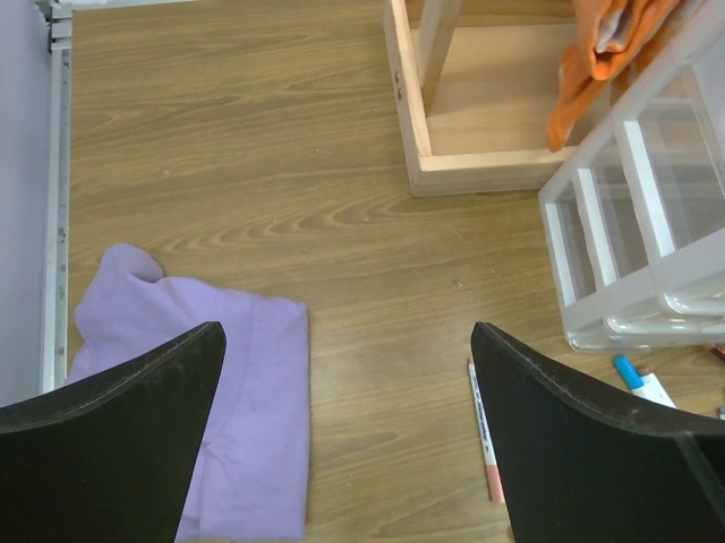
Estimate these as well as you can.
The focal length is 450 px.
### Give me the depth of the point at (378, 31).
528 mm

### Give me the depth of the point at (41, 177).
465 mm

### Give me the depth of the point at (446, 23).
370 mm

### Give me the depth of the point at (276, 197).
450 mm

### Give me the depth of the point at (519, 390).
105 mm

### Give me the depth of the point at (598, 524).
72 mm

